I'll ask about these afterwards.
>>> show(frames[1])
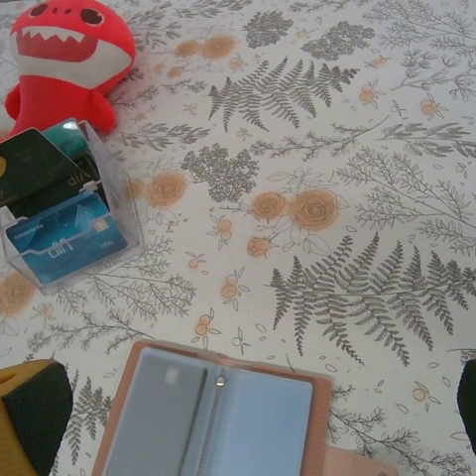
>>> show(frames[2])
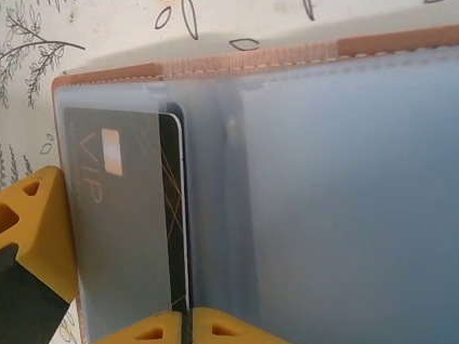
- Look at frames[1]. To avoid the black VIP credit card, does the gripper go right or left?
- Right
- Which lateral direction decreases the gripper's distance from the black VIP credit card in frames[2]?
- Left
